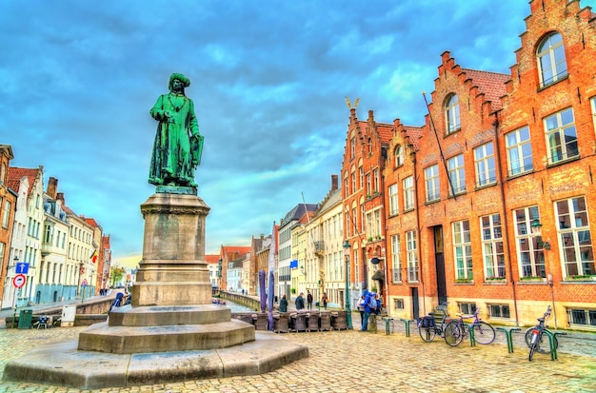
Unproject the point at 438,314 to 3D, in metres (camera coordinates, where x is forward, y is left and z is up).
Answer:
(20.78, -7.16, -6.02)

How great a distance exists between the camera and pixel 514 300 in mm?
17281

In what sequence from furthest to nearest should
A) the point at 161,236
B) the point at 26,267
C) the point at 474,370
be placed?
the point at 26,267 > the point at 161,236 > the point at 474,370

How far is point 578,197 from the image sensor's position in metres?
14.9

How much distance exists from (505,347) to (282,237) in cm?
5603

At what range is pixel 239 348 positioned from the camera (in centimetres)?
852

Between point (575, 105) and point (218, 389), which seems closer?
point (218, 389)

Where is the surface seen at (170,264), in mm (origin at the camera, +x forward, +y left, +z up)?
(9766, 3044, -1619)

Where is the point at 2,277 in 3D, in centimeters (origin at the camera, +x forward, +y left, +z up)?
(3048, 2210, -605)

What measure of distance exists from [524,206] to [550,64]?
5.89 metres

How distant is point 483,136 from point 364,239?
14.2 m

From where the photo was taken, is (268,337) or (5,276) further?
(5,276)

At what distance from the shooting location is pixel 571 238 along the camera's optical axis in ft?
49.3

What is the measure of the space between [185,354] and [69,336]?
1115 centimetres

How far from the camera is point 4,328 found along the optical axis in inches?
752

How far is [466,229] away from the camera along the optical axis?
20.8 meters

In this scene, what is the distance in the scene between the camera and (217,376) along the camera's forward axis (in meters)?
7.12

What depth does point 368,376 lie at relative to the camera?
303 inches

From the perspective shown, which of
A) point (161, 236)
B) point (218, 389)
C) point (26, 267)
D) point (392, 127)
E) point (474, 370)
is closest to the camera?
point (218, 389)

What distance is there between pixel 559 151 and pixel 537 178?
130 cm

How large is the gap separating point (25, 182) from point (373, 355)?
35362 mm

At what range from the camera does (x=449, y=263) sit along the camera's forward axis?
21.5 meters

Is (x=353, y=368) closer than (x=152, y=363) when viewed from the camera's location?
No
